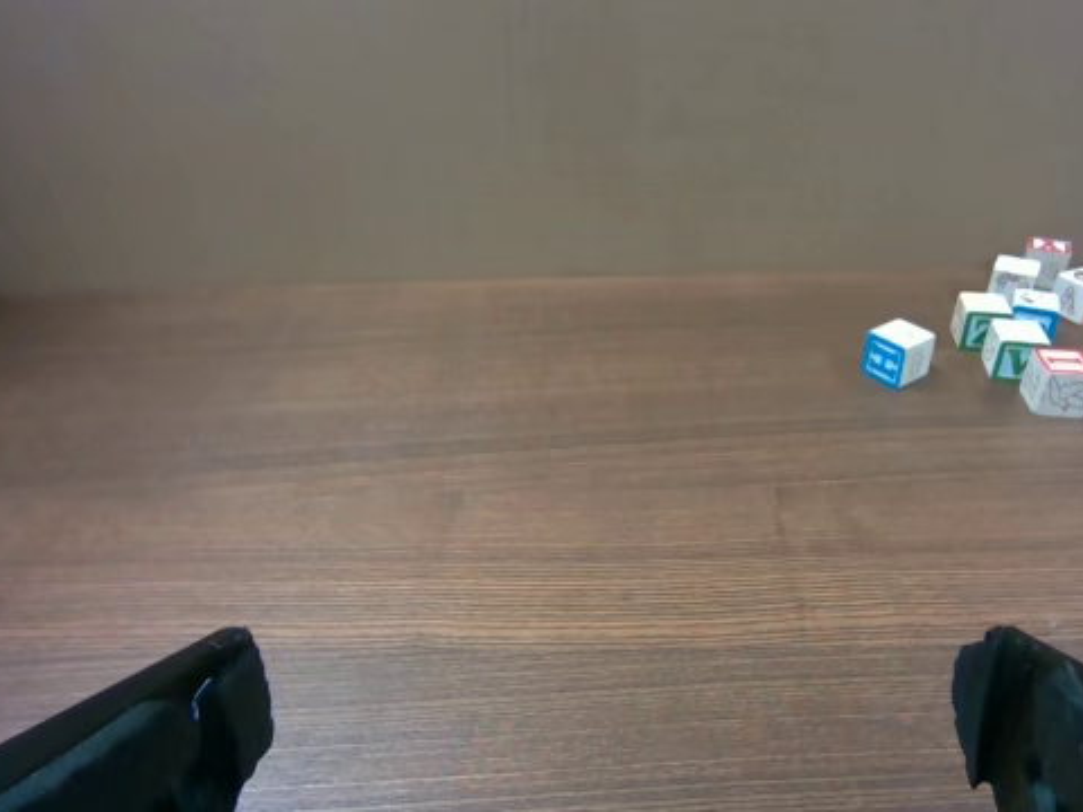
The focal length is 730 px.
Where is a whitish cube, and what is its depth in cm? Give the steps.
Location: (1061, 375)
Endpoints: (1057, 416), (1062, 351)
Size in pixels = √((1062 - 1057)² + (416 - 351)²) = 65 px
Actual size ≈ 3.9 cm
Depth = focal length · actual size / size in pixels = 730 · 3.9 / 65 = 43.8 cm
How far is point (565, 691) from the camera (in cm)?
28.8
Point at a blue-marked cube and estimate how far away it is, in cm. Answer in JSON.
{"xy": [1036, 303], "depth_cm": 49.7}
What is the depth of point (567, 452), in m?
0.420
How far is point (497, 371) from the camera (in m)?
0.500
